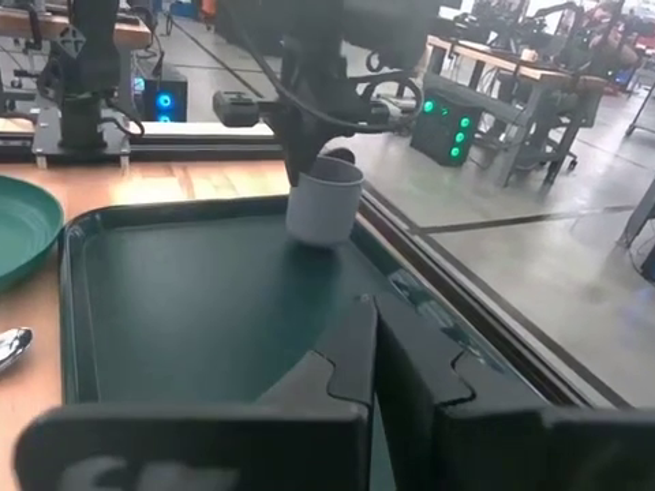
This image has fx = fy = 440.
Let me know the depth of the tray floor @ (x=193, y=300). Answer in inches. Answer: 17.0 inches.
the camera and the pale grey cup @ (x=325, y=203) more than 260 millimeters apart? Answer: Yes.
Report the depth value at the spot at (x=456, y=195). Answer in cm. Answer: 313.2 centimeters.
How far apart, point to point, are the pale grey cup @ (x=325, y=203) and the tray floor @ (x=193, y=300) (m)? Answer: 0.185 meters.
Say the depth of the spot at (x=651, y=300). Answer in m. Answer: 2.392 meters.
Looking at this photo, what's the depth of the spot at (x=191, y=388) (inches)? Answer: 13.6 inches.
